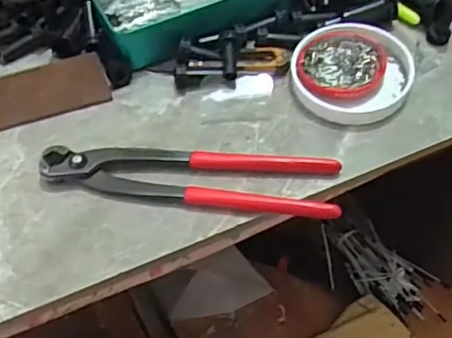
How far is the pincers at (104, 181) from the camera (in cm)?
38.8
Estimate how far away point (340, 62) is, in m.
0.419
